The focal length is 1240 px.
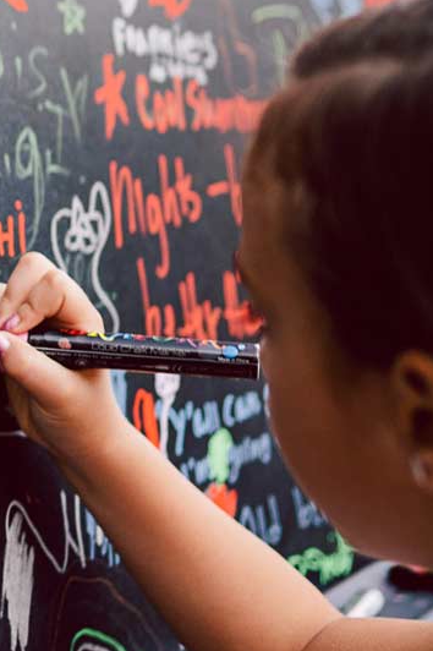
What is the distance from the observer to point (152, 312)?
3.09 feet

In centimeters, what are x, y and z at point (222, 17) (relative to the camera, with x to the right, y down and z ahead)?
(0, -26, 104)

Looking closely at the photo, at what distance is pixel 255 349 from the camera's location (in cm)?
78

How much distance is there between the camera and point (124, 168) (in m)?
0.91

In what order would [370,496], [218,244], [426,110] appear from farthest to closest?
[218,244] → [370,496] → [426,110]

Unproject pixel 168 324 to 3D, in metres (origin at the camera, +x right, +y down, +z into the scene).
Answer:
(-0.04, 0.00, 0.96)

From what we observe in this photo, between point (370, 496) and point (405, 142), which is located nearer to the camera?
point (405, 142)

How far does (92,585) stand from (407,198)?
0.53 m

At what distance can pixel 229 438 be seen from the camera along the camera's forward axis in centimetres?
103

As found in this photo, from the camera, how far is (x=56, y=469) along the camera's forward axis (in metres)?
0.84

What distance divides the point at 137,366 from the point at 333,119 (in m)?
0.35

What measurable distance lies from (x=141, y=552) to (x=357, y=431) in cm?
36

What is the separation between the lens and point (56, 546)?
84 centimetres

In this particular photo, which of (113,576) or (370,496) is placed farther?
(113,576)

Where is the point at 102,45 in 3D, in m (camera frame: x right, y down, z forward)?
(-0.08, -0.20, 0.89)

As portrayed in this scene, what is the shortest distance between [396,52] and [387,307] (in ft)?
0.30

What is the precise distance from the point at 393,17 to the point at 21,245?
1.33 ft

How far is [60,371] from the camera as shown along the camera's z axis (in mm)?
772

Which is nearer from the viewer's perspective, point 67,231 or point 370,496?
point 370,496

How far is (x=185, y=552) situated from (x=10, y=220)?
0.24 meters

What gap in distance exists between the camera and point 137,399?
3.04 feet

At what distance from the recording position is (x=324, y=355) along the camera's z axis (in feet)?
1.57

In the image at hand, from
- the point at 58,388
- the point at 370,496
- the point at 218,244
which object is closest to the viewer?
the point at 370,496
